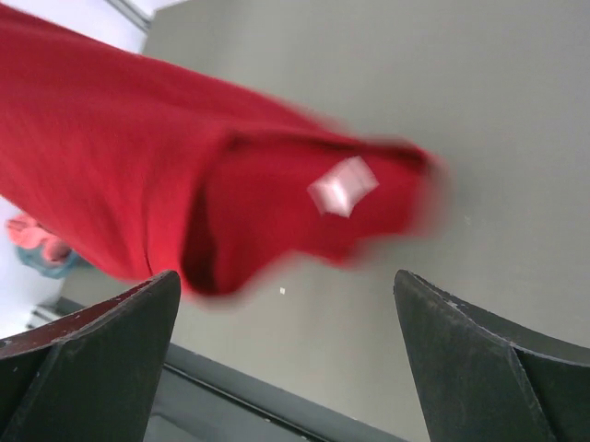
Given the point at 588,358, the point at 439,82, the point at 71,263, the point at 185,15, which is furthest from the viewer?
the point at 185,15

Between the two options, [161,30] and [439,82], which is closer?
[439,82]

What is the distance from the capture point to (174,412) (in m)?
0.520

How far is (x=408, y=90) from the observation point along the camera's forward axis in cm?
47.4

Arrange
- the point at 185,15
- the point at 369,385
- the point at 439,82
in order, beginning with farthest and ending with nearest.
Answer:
the point at 185,15, the point at 439,82, the point at 369,385

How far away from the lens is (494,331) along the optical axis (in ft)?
0.278

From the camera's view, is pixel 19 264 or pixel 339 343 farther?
pixel 19 264

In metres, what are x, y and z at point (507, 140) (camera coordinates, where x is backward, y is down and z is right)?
(-0.397, -0.093, 0.236)

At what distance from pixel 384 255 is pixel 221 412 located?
30.3 centimetres

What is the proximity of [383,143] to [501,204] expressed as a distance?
0.161 metres

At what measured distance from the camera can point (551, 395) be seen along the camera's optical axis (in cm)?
6.0

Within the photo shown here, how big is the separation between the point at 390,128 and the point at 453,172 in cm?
10.4

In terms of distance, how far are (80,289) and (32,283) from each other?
14.5cm

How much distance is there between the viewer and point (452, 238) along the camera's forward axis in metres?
0.399

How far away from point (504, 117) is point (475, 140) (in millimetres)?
39

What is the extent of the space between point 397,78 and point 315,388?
41.5 centimetres

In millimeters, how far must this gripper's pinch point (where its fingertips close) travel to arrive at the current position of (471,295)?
299

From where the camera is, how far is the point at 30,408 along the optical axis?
0.209ft

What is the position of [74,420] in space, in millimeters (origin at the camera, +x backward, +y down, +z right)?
(-76, 42, -47)

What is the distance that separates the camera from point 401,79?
0.484 meters

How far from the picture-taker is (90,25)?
82.2cm

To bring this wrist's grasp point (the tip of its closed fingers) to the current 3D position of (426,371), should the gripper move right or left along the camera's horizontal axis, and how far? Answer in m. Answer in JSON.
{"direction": "right", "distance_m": 0.046}

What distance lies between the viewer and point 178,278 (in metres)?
0.147

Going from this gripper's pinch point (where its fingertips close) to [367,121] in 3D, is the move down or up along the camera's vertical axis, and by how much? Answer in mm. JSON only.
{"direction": "up", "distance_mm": 161}

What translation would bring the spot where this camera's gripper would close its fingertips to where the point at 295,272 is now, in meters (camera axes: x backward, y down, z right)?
(-0.339, 0.045, 0.004)

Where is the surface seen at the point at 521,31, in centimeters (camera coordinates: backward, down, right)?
(-42.1, -22.7, 26.7)

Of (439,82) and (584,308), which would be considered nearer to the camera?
(584,308)
